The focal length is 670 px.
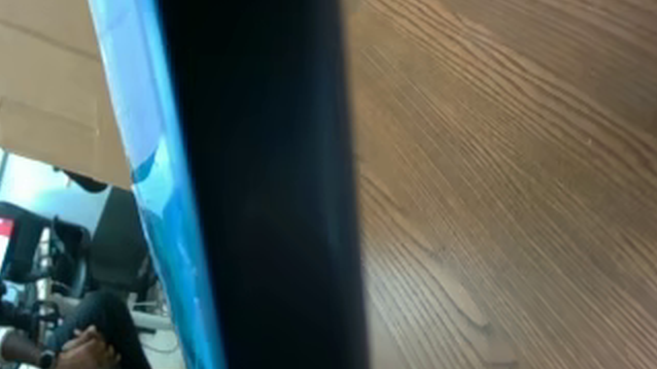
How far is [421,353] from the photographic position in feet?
1.753

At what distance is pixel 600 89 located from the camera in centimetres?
46.9

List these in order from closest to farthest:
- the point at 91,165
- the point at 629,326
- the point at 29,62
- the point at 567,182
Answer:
the point at 629,326
the point at 567,182
the point at 29,62
the point at 91,165

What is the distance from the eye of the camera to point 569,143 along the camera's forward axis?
47.6cm

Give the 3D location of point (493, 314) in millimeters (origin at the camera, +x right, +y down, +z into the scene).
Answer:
(116, 93, 483)

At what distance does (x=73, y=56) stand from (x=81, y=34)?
0.027m

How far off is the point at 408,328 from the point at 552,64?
231mm

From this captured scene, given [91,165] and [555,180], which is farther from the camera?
[91,165]

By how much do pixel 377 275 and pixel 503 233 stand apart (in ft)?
0.491

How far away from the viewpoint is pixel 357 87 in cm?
76.6

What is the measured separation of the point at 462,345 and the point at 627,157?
6.75 inches

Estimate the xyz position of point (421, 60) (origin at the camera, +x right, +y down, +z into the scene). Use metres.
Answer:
(0.086, -0.117, 0.668)

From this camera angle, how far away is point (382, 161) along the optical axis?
0.675 meters

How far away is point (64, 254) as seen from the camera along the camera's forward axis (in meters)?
3.347

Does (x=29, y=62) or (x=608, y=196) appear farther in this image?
(x=29, y=62)

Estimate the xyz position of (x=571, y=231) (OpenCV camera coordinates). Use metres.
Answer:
(0.155, 0.032, 0.449)

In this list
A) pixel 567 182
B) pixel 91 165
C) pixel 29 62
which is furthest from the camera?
pixel 91 165

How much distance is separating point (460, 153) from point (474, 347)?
0.166 m

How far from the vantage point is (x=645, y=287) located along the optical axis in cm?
39.2

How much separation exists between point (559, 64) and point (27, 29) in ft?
1.821

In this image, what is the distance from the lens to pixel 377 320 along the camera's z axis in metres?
0.596

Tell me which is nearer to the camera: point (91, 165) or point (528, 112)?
point (528, 112)

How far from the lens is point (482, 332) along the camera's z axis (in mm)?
485
